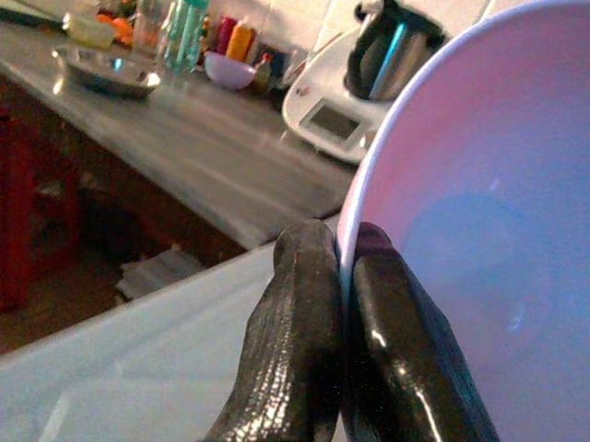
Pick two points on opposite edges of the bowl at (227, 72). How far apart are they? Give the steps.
Real span ≈ 12.0 cm
Endpoints: (204, 64), (250, 81)
Span in pixels = √((250 − 204)² + (81 − 64)²) = 49 px
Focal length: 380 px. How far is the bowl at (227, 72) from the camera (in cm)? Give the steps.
Depth = focal length × real span ÷ span in pixels = 380 × 12.0 ÷ 49 = 93.1 cm
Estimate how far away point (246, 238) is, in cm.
35.9
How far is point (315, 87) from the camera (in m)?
0.773
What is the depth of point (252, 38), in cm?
101.8
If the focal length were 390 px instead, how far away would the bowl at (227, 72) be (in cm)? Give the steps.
Depth = focal length × real span ÷ span in pixels = 390 × 12.0 ÷ 49 = 95.5 cm
